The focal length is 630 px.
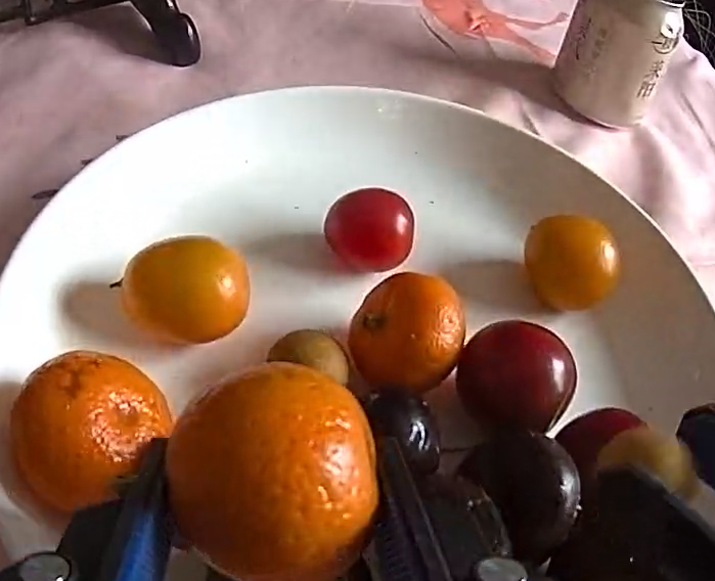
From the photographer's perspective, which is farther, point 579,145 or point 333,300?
point 579,145

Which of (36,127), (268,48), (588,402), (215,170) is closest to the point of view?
(588,402)

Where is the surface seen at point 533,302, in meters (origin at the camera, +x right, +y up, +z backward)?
(0.070, -0.005, -0.243)

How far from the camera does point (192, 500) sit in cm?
9.4

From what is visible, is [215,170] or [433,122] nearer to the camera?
[215,170]

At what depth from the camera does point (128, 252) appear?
21.4cm

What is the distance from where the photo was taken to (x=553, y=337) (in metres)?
0.19

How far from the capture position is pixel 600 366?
0.23 meters

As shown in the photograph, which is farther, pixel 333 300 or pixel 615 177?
pixel 615 177

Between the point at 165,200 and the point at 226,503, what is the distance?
16.1cm

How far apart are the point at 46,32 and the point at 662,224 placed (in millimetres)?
364

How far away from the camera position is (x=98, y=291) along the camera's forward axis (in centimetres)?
20.0

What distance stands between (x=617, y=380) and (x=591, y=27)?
20.5 centimetres

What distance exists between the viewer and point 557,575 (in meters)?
0.15

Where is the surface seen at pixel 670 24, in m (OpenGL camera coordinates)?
(0.180, 0.146, -0.299)

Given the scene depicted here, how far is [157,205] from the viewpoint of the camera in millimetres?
224

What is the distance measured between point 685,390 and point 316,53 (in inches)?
10.48

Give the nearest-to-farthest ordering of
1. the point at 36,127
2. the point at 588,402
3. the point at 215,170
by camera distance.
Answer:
1. the point at 588,402
2. the point at 215,170
3. the point at 36,127

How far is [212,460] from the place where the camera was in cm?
9.3

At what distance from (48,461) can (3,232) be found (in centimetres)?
12.7

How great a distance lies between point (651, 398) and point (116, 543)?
0.20 meters

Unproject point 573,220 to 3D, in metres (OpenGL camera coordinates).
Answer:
(0.082, 0.026, -0.226)

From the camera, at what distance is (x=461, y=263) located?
250 mm
